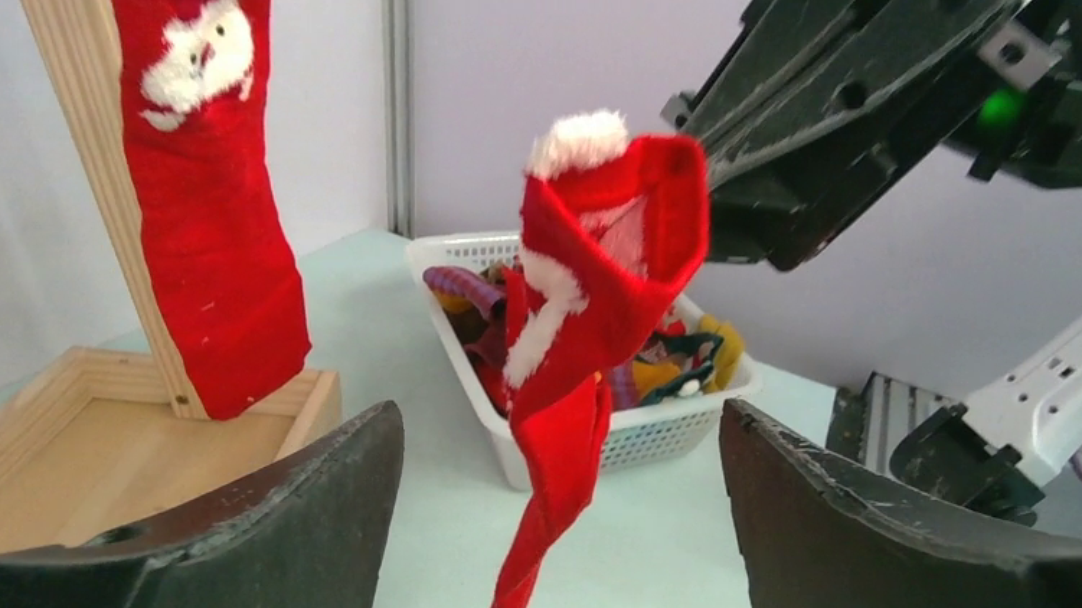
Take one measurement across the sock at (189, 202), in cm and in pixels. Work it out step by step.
True size ~ 6.2 cm
Edge pixels: (139, 208), (271, 193)
Size in the image = sqrt((271 - 139)**2 + (208 - 193)**2) = 133 px
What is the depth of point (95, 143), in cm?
42.2
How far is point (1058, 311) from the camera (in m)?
0.66
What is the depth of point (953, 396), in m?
0.75
